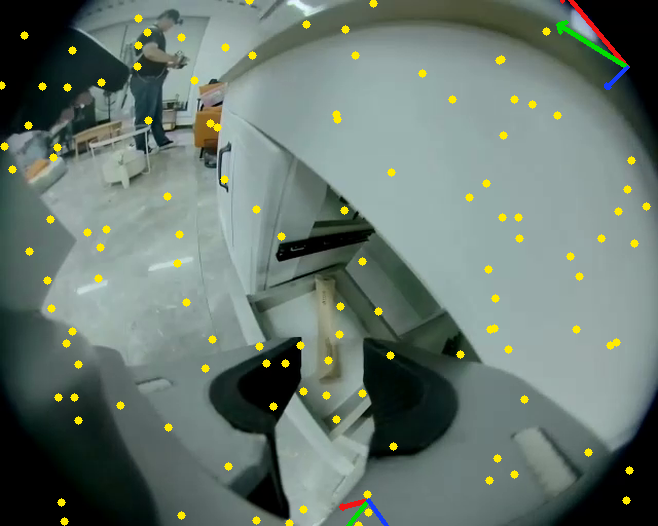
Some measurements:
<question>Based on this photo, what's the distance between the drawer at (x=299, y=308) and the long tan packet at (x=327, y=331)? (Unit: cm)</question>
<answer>7.4</answer>
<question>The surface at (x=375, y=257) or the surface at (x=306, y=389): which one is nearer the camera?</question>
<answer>surface at (x=306, y=389)</answer>
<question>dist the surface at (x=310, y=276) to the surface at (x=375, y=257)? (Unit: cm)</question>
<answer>35.1</answer>
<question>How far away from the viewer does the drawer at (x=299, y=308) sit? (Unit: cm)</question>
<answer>30.6</answer>
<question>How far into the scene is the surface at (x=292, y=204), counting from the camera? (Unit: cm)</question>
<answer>15.7</answer>
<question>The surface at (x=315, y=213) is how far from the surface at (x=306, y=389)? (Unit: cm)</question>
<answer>28.3</answer>
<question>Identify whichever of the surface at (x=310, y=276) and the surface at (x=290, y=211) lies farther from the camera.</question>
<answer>surface at (x=310, y=276)</answer>
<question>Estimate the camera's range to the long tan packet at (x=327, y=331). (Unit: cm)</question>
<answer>28.0</answer>
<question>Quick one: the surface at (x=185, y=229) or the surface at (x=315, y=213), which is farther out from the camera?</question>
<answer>surface at (x=185, y=229)</answer>
